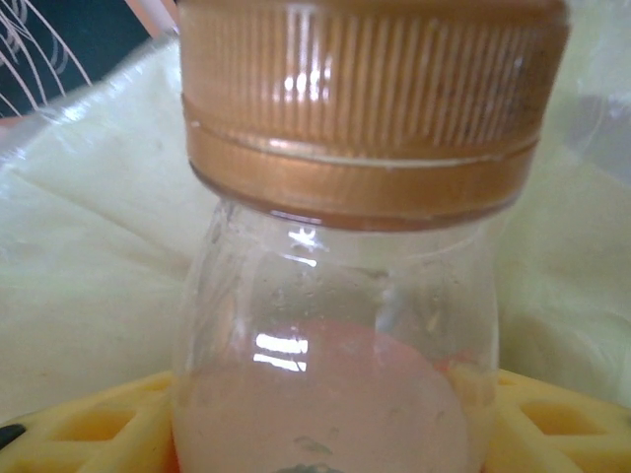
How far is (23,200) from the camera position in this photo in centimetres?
13.7

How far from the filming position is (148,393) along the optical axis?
0.07 meters

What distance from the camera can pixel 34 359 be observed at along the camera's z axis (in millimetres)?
152

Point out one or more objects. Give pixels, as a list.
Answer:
- clear orange-capped bottle [340,325]

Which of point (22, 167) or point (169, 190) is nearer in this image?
point (22, 167)

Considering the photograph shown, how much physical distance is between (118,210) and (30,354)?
6.5 cm

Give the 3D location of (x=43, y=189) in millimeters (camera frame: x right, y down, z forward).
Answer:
(-99, -19, 140)

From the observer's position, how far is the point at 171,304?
21.2 cm

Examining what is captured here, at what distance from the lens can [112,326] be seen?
0.18 meters

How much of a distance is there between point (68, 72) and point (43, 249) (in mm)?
362

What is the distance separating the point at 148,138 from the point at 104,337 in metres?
0.10

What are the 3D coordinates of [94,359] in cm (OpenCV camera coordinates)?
(-10.2, 5.5, 17.8)

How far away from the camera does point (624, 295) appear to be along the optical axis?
0.14 meters

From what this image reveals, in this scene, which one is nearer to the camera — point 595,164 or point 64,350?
point 595,164

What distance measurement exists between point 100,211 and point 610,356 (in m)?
0.22

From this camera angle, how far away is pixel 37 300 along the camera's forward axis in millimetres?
149

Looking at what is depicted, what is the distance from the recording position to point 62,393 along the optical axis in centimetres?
16.4

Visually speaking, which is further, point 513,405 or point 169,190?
point 169,190
